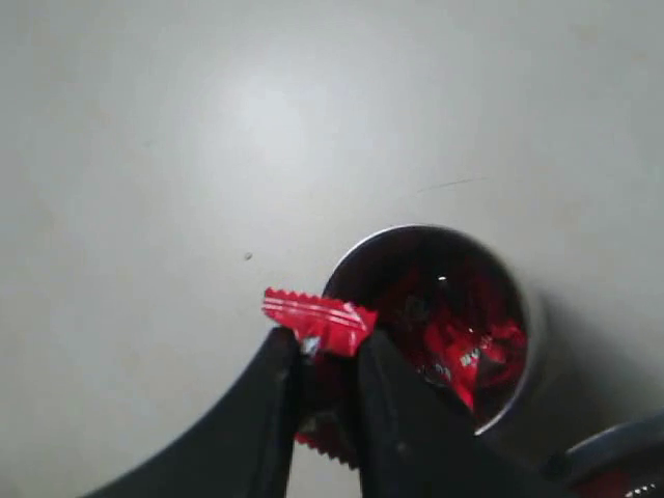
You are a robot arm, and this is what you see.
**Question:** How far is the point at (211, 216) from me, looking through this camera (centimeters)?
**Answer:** It's about 28.8 centimeters away.

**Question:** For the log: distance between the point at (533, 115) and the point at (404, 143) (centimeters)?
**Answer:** 5.9 centimeters or so.

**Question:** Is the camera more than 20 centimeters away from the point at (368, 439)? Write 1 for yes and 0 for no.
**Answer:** 0

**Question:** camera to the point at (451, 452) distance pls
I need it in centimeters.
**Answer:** The point at (451, 452) sits about 6.9 centimeters away.

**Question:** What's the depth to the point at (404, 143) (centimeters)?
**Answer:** I'd estimate 25.1 centimeters.

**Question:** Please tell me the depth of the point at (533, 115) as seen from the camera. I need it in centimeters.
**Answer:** 22.9 centimeters or so.

